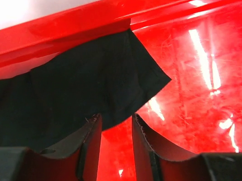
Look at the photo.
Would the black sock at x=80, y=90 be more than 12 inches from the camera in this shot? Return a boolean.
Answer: False
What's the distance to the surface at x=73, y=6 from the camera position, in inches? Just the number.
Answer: 6.6
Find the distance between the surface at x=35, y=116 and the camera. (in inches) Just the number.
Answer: 7.3
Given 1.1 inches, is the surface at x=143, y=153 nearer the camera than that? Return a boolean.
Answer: False
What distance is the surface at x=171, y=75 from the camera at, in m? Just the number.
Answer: 0.191
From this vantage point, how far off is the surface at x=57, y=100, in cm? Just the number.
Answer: 18.2
